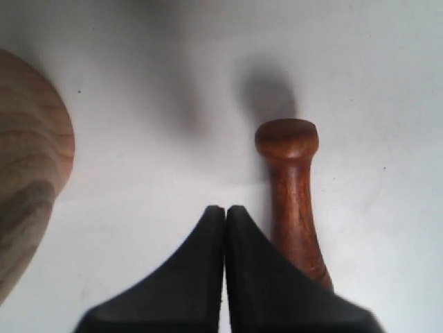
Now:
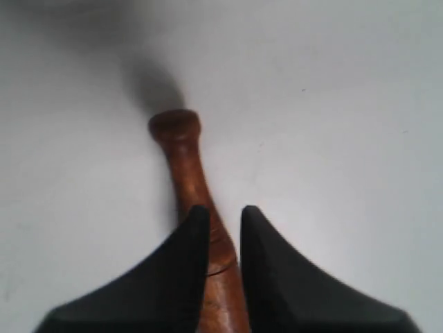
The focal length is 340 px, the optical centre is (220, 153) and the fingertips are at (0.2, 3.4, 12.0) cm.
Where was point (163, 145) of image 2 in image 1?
[268, 161]
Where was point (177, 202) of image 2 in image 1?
[273, 229]
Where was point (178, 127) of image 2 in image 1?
[289, 143]
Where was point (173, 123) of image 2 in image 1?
[284, 136]
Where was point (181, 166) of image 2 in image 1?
[286, 189]
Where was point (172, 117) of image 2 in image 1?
[284, 129]
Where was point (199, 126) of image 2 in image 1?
[314, 143]
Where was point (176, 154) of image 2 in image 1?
[283, 174]
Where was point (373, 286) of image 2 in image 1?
out of view
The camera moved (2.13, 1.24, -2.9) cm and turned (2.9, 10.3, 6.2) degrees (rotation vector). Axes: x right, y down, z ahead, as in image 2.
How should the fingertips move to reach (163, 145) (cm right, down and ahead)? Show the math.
In image 1: (268, 161)
Lens distortion: small
Without the rotation = (268, 161) rotated by (-2.9, -10.3, -6.2) degrees = (208, 176)
Shift in x = 208 − 163 = 45 px
Pixels from centre = 208 − 220 = -12 px
Depth = (focal length × move right − pixels from centre × move ahead) / shift = (340 × 2.13 − (-12) × (-2.9)) / 45 = (724.2 − 34.8) / 45 = 689.4 / 45 = 15.3 cm
Right of the camera = (x − centre x) × depth / focal length = (163 − 220) × 15.3 / 340 = -2.6 cm
Down from the camera = (y − centre y) × depth / focal length = (145 − 153) × 15.3 / 340 = -0.4 cm
From the fingertips = (right, down, depth) − fingertips = (-2.6, -0.4, 15.3) − (0.2, 3.4, 12.0) = (-2.8, -3.8, 3.3) cm
Is that point where the fingertips would close? no
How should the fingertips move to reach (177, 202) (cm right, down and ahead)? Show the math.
In image 1: (273, 229)
Lens distortion: small
Without the rotation = (273, 229) rotated by (-2.9, -10.3, -6.2) degrees = (221, 243)
Shift in x = 221 − 177 = 44 px
Pixels from centre = 221 − 220 = 1 px
Depth = (focal length × move right − pixels from centre × move ahead) / shift = (340 × 2.13 − 1 × (-2.9)) / 44 = (724.2 − (-2.9)) / 44 = 727.1 / 44 = 16.5 cm
Right of the camera = (x − centre x) × depth / focal length = (177 − 220) × 16.5 / 340 = -2.1 cm
Down from the camera = (y − centre y) × depth / focal length = (202 − 153) × 16.5 / 340 = 2.4 cm
From the fingertips = (right, down, depth) − fingertips = (-2.1, 2.4, 16.5) − (0.2, 3.4, 12.0) = (-2.3, -1.0, 4.5) cm
Is that point where the fingertips would close? no
